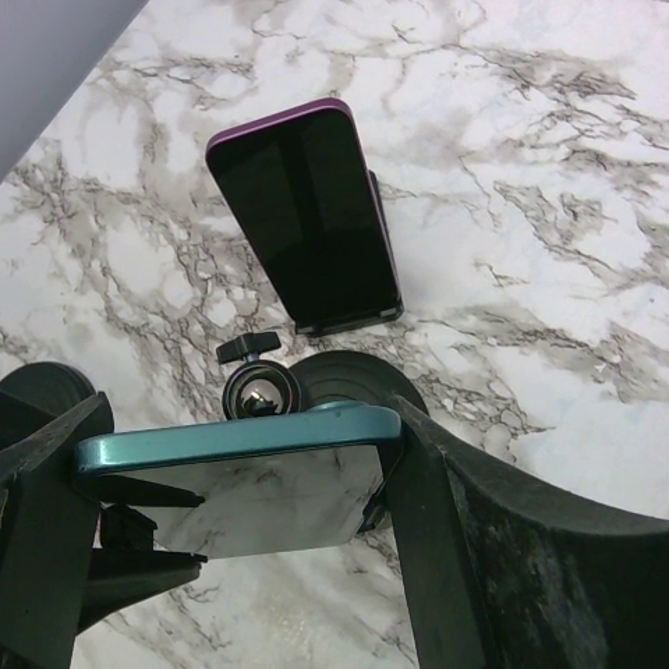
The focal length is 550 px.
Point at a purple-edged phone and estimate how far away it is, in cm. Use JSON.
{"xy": [307, 216], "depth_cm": 28.5}
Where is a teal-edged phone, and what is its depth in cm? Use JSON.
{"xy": [237, 449], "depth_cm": 10.6}
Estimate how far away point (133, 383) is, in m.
0.415
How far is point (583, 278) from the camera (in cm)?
32.8
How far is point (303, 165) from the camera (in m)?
0.259
